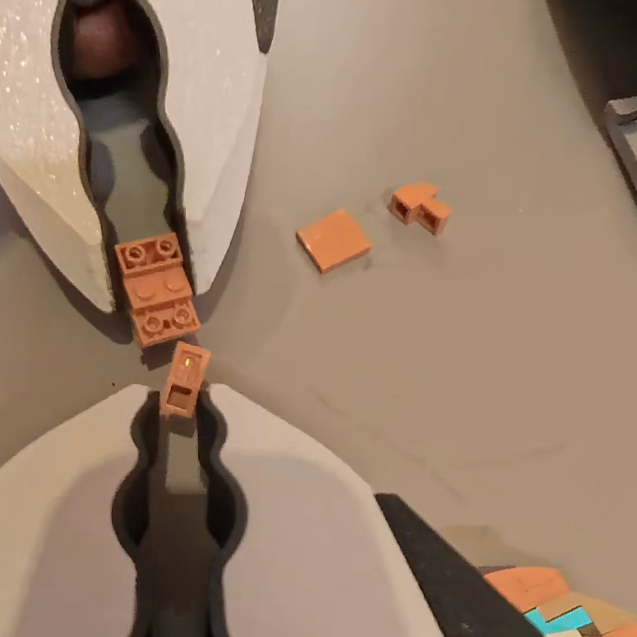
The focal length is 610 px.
distance from camera to the spot at (48, 614):
6.4cm
camera-to-spot at (394, 65) distance:
23.4cm
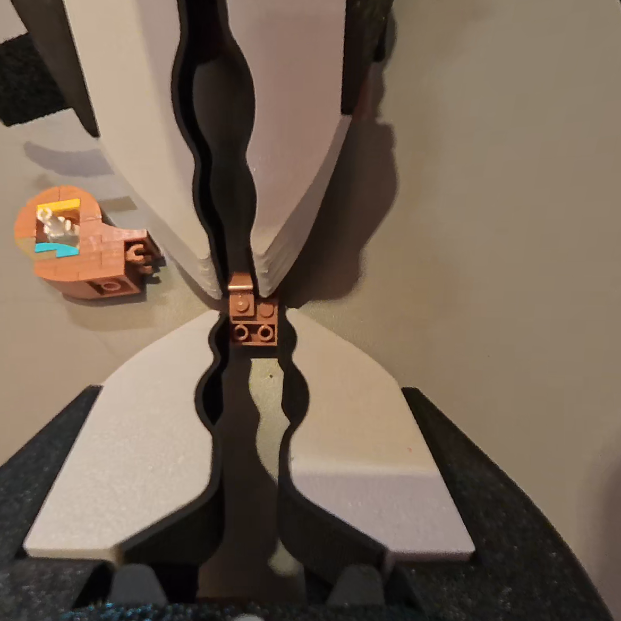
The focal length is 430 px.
distance from camera to the spot at (171, 58):
10.3cm
camera-to-spot at (352, 480) distance:
7.2cm
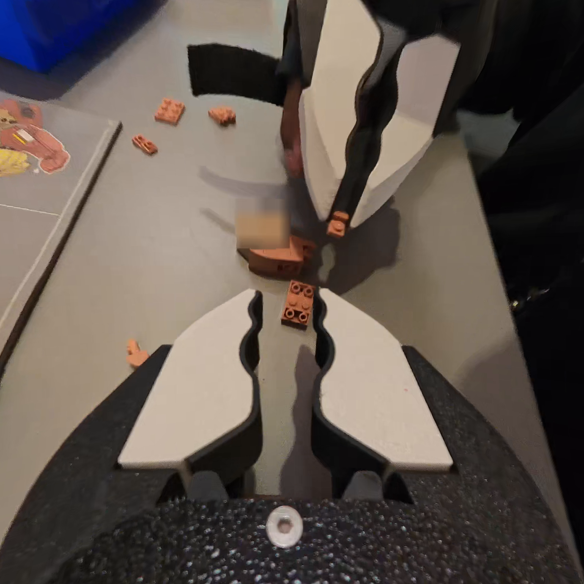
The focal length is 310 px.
distance from camera to the spot at (459, 439):
6.4cm
camera-to-spot at (484, 440) distance:
6.4cm
